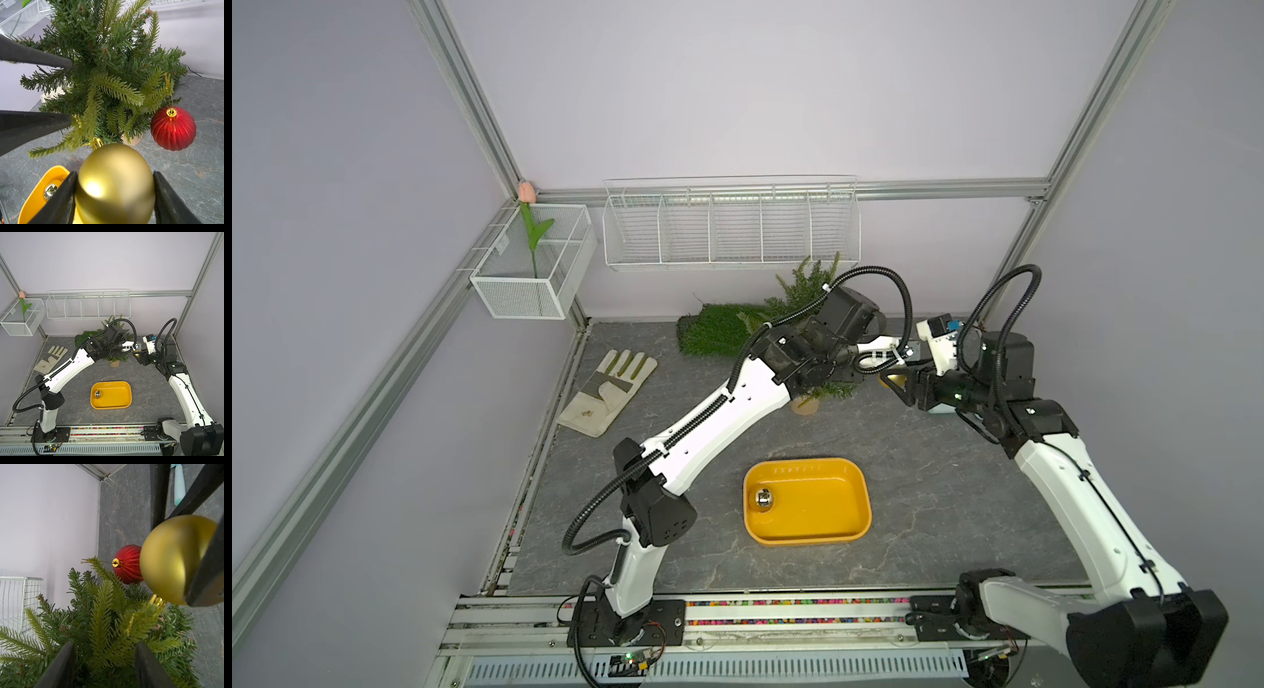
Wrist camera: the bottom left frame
Q: does the matte gold ornament at 169,559 fall within 3.2 cm of gripper tips
A: no
Q: How far left/right must the TCP travel to sit in line with the blue trowel at 179,479, in centimeters?
A: Maybe 19.6 cm right.
Q: Can you see if the red ribbed ornament at 127,568 is left of the fingertips?
A: no
